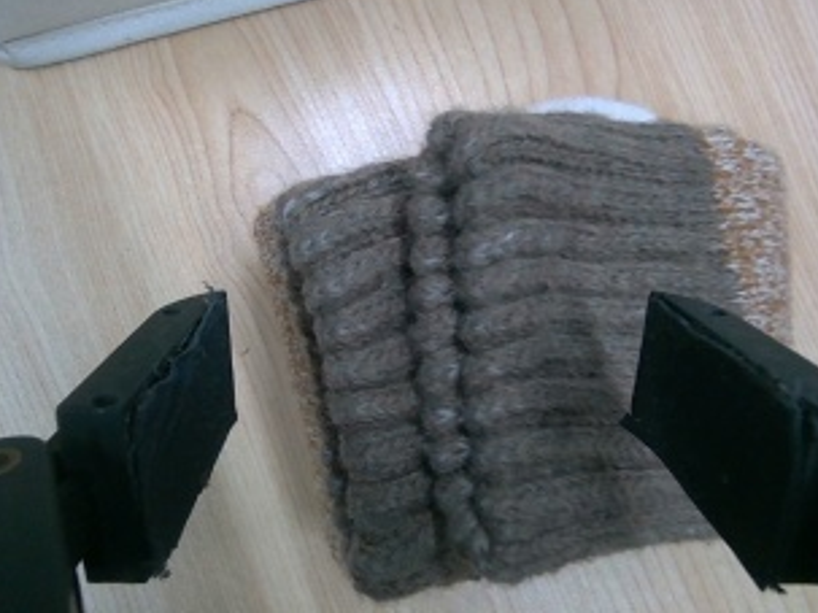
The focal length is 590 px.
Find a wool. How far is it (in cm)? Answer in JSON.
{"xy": [468, 260], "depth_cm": 9.9}
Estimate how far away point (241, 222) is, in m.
0.177
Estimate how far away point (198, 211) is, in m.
0.176
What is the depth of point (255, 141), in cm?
18.1
